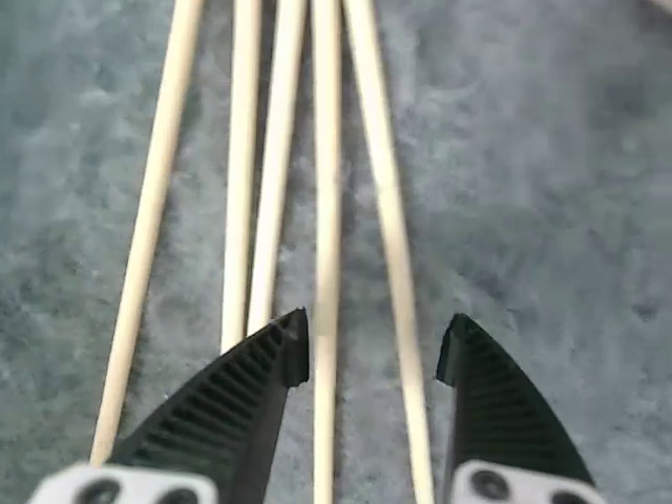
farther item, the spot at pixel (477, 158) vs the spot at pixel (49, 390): The spot at pixel (49, 390).
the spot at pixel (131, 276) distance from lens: 0.143 m.
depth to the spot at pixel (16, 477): 0.168 m.
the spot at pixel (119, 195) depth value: 0.139 m.
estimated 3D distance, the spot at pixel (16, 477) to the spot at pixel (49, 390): 0.040 m.
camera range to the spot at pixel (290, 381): 0.118 m.
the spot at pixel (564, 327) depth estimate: 0.138 m.
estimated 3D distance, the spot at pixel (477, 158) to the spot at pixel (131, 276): 0.105 m.
